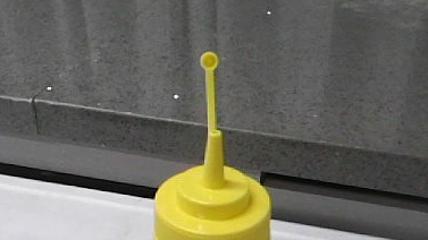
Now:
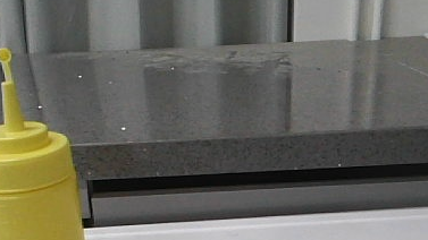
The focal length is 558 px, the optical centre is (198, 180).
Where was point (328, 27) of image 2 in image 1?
out of view
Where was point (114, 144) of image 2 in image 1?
[303, 140]
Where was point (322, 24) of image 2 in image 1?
out of view
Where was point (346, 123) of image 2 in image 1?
out of view
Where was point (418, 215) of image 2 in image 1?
out of view
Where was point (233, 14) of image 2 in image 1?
out of view
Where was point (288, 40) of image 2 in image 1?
out of view
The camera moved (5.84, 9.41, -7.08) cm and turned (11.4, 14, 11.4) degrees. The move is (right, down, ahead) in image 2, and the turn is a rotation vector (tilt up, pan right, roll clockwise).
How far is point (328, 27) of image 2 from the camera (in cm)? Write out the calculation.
Same point in image 1: out of view, so can't triangulate
Estimated depth ≈ 116.8 cm
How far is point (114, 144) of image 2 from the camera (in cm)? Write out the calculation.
Same point in image 1: (303, 140)
Lens distortion: small
Corrected for the turn = (303, 140) rotated by (-11.4, -14, -11.4) degrees = (167, 245)
Parallax in y = 245 − 144 = 101 px
Pixels from centre = 245 − 180 = 65 px
Depth = (focal length × move down − pixels from centre × move ahead) ÷ parallax = (558 × 9.41 − 65 × (-7.08)) ÷ 101 = (5250.78 − (-460.2)) ÷ 101 = 5710.98 ÷ 101 = 56.5 cm
